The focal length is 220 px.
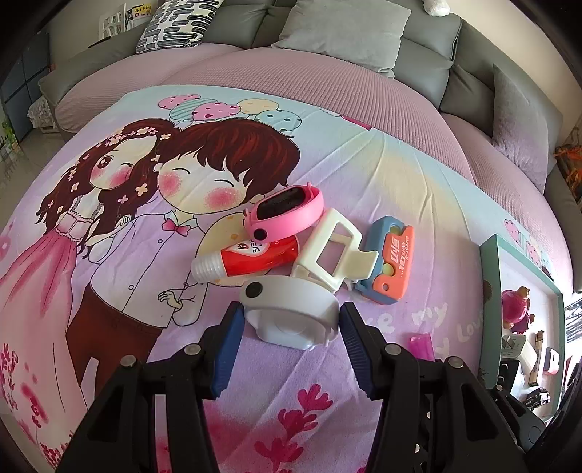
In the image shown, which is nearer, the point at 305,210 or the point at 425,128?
the point at 305,210

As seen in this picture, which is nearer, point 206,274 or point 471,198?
point 206,274

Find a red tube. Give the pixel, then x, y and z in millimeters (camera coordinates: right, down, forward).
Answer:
(247, 256), at (-27, 4, 143)

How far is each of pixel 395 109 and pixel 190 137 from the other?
1.297 ft

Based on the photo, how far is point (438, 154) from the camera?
0.320 m

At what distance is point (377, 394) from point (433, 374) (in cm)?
2.4

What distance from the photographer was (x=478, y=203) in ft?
0.807

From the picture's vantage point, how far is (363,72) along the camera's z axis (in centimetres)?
44.3

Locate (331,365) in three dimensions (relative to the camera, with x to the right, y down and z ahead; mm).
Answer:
(28, 76, 133)

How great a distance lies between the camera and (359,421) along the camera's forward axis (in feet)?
0.374

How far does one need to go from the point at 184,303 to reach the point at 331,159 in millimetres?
194

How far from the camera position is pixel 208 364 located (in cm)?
6.9

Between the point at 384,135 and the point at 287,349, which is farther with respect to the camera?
the point at 384,135

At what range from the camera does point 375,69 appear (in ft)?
1.583

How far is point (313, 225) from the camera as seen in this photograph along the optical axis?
15.2 centimetres

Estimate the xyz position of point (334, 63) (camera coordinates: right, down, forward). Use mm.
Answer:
(121, -508, 441)

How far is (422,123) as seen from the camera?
0.357 meters

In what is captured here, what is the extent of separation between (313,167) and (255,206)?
0.082 m
